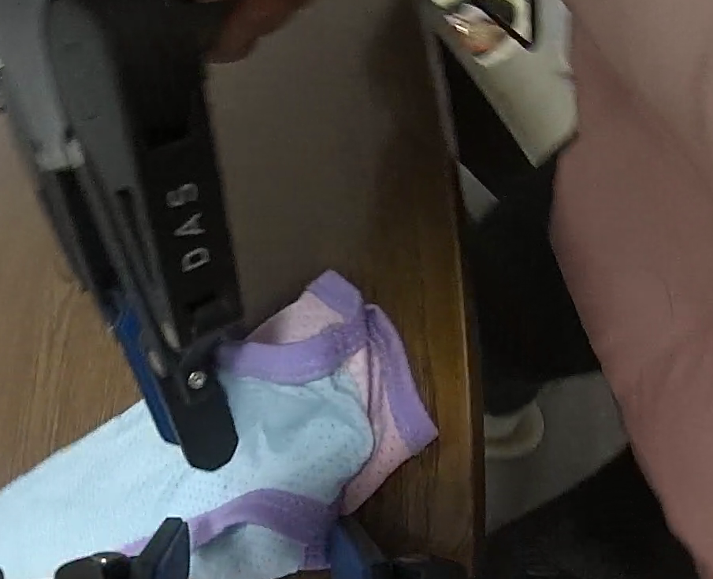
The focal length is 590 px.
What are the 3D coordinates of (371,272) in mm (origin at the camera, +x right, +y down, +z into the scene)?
(5, -6, 196)

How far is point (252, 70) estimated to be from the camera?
28.3cm

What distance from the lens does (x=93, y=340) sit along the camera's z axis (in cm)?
26.7

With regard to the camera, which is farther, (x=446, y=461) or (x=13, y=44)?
(x=446, y=461)

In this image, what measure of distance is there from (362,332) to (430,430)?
39 mm

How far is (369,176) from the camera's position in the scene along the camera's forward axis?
214 millimetres

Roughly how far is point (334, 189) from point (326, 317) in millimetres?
57

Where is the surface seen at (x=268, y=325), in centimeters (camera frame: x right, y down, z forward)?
(-3.0, 1.2, 19.7)

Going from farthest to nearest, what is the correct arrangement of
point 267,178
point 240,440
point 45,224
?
point 45,224, point 267,178, point 240,440

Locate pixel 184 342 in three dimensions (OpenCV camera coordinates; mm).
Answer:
(-42, 13, 140)

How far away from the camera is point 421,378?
17.2cm

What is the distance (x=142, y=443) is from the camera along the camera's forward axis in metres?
0.209

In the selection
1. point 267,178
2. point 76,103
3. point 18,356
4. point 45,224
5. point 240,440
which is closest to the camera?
point 76,103

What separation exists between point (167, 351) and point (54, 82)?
2.95 inches

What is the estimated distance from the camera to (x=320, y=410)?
0.174 m

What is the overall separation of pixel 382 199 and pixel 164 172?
0.324 feet

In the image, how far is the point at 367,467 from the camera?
0.535ft

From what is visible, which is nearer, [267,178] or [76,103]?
[76,103]

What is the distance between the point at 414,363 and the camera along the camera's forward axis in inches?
6.89

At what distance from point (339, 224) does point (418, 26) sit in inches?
4.19

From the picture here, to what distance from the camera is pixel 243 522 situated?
0.162m

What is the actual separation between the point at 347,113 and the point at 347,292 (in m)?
0.085

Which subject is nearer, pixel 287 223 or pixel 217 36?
pixel 217 36
